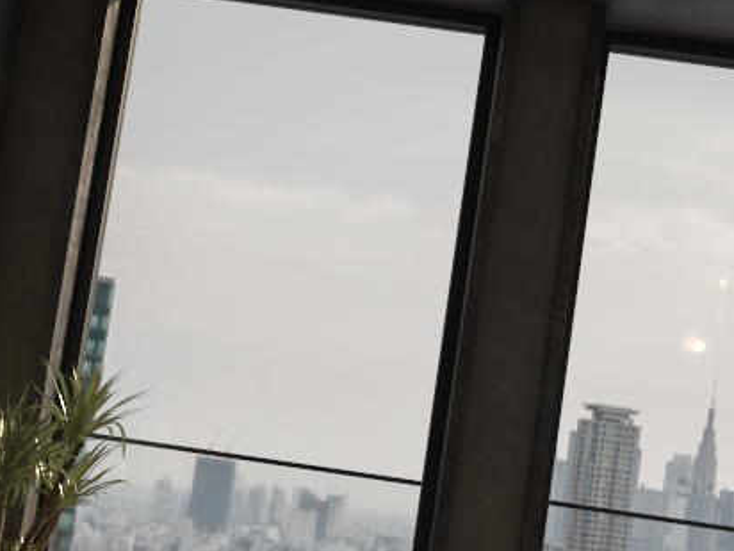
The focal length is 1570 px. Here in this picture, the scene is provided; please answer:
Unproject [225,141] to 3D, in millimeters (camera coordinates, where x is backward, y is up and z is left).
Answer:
(-6386, 536, 572)

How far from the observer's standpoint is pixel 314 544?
611 cm

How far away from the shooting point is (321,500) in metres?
6.14

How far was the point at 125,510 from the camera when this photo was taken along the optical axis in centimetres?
614

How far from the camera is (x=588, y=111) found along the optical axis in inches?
240

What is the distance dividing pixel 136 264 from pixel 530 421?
5.55 feet

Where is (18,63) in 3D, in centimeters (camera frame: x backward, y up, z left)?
(-616, 82, 136)

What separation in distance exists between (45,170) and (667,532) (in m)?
2.80

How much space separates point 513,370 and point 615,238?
2.48 ft

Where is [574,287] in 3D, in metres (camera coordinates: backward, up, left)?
(-6.24, -0.05, -0.82)

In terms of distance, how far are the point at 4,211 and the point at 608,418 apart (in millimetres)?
2487

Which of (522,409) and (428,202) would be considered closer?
(522,409)

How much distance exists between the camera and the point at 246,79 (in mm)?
6429

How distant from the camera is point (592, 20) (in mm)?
6168

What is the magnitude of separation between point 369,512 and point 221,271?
3.69 ft

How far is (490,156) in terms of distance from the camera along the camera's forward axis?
6.07 meters

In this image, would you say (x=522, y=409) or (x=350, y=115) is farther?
(x=350, y=115)

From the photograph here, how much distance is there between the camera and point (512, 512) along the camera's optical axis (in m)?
5.87

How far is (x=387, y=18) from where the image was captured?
21.2 feet

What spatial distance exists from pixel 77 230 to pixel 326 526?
4.96ft
